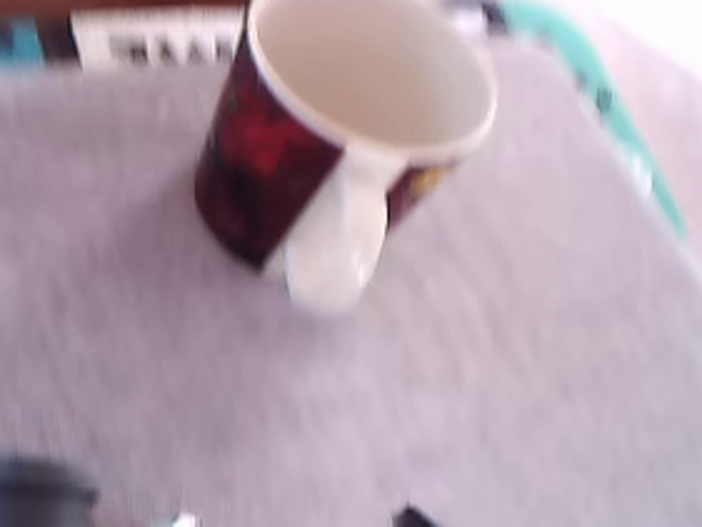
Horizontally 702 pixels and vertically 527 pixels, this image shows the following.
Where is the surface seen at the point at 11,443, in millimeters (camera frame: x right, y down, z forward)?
(-98, 52, 320)

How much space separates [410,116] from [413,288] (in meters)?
0.064

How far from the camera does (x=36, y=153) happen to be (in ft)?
1.247

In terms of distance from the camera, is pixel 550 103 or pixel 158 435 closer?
pixel 158 435

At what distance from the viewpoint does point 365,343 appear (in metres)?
0.391

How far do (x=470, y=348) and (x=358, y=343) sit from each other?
4.4 centimetres

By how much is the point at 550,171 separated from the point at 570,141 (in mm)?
24

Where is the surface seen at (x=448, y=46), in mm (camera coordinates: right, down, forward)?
(32, -72, 383)

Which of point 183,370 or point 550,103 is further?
point 550,103

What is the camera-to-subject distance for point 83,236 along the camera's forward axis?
0.369 m

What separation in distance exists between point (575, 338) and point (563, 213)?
6.1cm

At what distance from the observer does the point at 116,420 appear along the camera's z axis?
13.27 inches

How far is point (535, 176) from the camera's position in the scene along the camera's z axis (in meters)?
0.474

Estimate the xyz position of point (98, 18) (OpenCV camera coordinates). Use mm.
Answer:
(-112, -110, 499)

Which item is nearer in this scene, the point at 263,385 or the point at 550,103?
the point at 263,385

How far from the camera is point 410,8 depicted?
38.3cm

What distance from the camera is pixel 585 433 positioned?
0.409 m

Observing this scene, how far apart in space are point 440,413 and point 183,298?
0.096m

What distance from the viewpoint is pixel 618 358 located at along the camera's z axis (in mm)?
435

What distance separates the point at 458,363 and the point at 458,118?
88mm

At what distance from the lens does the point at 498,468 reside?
385mm
